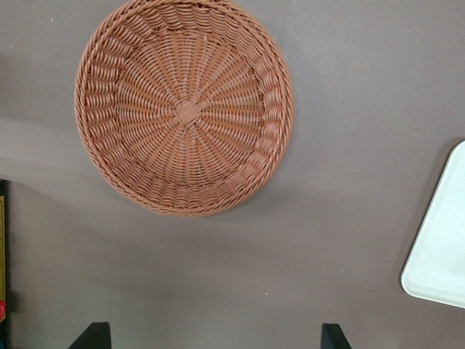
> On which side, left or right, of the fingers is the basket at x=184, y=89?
Left
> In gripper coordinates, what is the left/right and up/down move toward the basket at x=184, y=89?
Left by 2.8 in, then up by 6.7 in
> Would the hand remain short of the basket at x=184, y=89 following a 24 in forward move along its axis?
No
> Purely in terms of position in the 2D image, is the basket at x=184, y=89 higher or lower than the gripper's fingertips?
Higher
